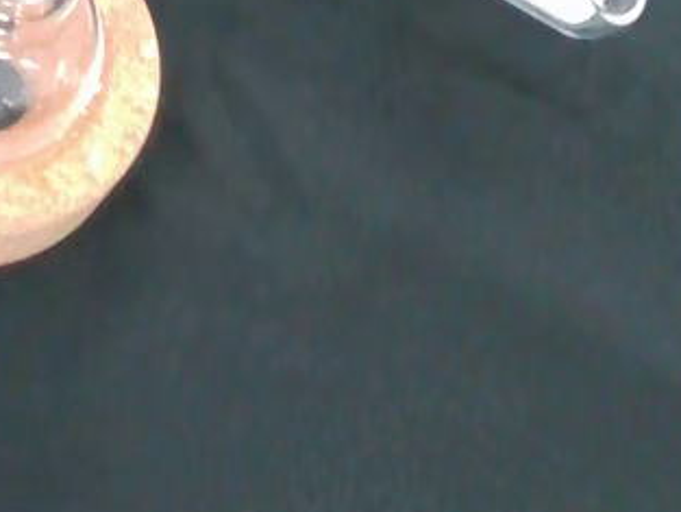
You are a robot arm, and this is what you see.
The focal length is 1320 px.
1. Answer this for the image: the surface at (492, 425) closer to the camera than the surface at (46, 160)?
no
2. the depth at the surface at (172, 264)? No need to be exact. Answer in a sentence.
The distance from the camera to the surface at (172, 264) comes out to 300 millimetres.
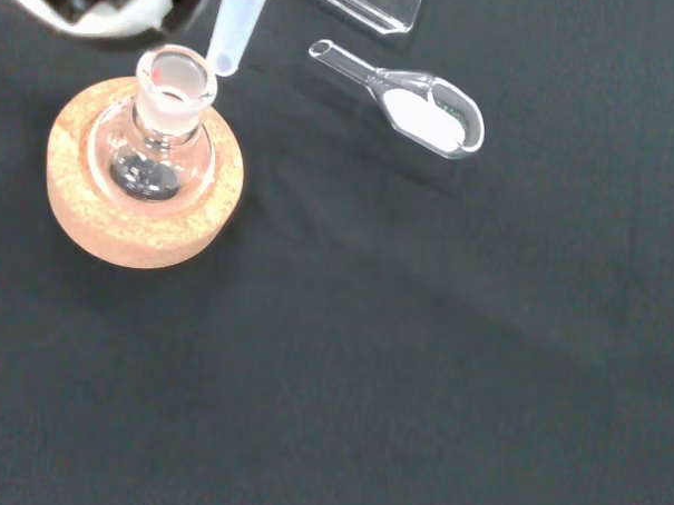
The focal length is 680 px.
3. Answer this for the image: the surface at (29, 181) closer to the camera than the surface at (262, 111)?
yes
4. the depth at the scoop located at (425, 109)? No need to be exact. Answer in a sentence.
The distance from the camera to the scoop located at (425, 109) comes out to 375 millimetres.
